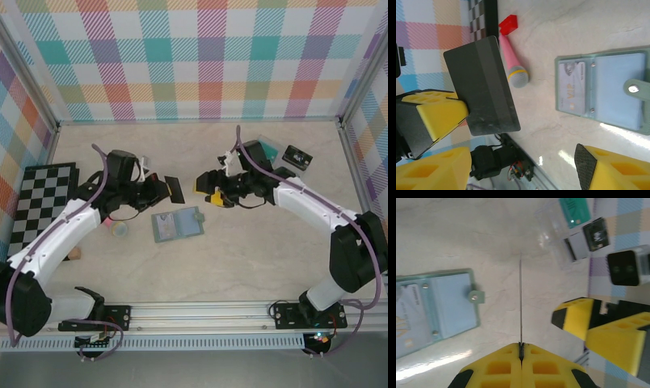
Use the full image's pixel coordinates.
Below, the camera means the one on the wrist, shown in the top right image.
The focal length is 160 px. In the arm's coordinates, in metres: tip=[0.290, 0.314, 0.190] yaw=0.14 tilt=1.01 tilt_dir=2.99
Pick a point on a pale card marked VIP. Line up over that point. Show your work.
Pale card marked VIP: pixel (572, 91)
Going straight down, the gripper lands at: (643, 107)
Offset right in the image ≈ -0.106 m
Offset up in the image ≈ 0.003 m
Image right, in the arm's axes = (cos(yaw), sin(yaw)) = (cos(0.14), sin(0.14)) = (0.990, 0.140)
Image up, in the arm's axes = (-sin(yaw), cos(yaw)) = (-0.140, 0.990)
Move = offset right × image right + offset up × image up = -0.106 × (0.990, 0.140) + 0.003 × (-0.140, 0.990) = (-0.105, -0.012) m
Goal = tip + move = (0.290, 0.314) + (-0.105, -0.012) = (0.185, 0.302) m
Distance to move = √((-0.105)² + (-0.012)²) = 0.106 m
Lined up before the move (within 0.02 m)? 0.106 ≥ 0.02, so no
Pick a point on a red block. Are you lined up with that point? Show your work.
Red block: pixel (508, 24)
Going straight down, the gripper lands at: (643, 107)
Offset right in the image ≈ -0.309 m
Offset up in the image ≈ 0.150 m
Image right, in the arm's axes = (cos(yaw), sin(yaw)) = (cos(0.14), sin(0.14)) = (0.990, 0.140)
Image up, in the arm's axes = (-sin(yaw), cos(yaw)) = (-0.140, 0.990)
Move = offset right × image right + offset up × image up = -0.309 × (0.990, 0.140) + 0.150 × (-0.140, 0.990) = (-0.327, 0.105) m
Goal = tip + move = (0.290, 0.314) + (-0.327, 0.105) = (-0.037, 0.419) m
Distance to move = √((-0.327)² + 0.105²) = 0.343 m
Lined up (within 0.02 m)? 0.343 ≥ 0.02, so no
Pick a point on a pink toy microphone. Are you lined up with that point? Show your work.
Pink toy microphone: pixel (513, 65)
Going straight down, the gripper lands at: (643, 107)
Offset right in the image ≈ -0.271 m
Offset up in the image ≈ 0.047 m
Image right, in the arm's axes = (cos(yaw), sin(yaw)) = (cos(0.14), sin(0.14)) = (0.990, 0.140)
Image up, in the arm's axes = (-sin(yaw), cos(yaw)) = (-0.140, 0.990)
Move = offset right × image right + offset up × image up = -0.271 × (0.990, 0.140) + 0.047 × (-0.140, 0.990) = (-0.275, 0.009) m
Goal = tip + move = (0.290, 0.314) + (-0.275, 0.009) = (0.015, 0.323) m
Distance to move = √((-0.275)² + 0.009²) = 0.275 m
Lined up (within 0.02 m)? 0.275 ≥ 0.02, so no
